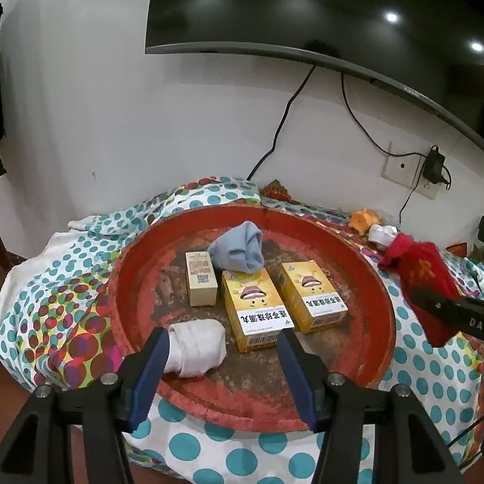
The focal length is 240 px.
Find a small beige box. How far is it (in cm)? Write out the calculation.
Pixel: (202, 278)
Opposite edges: (187, 280), (215, 278)
Apparent span = sqrt((215 - 187)^2 + (280 - 278)^2) = 28 px
Physical span ≈ 3.0 cm
Depth = focal length * physical span / apparent span = 240 * 3.0 / 28 = 25.7 cm
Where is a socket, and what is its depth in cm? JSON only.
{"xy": [405, 166], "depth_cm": 37.4}
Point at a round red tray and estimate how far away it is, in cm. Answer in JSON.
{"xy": [374, 280], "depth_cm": 26.6}
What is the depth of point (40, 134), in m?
0.52
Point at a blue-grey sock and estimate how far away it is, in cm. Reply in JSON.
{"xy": [240, 248], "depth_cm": 23.1}
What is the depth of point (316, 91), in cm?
34.7
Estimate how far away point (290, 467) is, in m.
0.14
